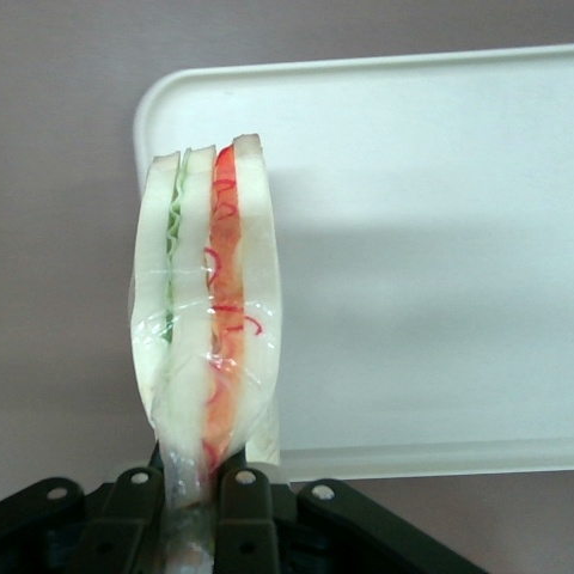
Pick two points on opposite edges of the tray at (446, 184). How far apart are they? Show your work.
Actual size ≈ 27.1 cm
Opposite edges: (375, 59), (393, 475)
Apparent size = √((393 − 375)² + (475 − 59)²) = 416 px
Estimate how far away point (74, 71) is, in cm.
25.9
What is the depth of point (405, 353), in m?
0.30
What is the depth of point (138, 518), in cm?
9.8
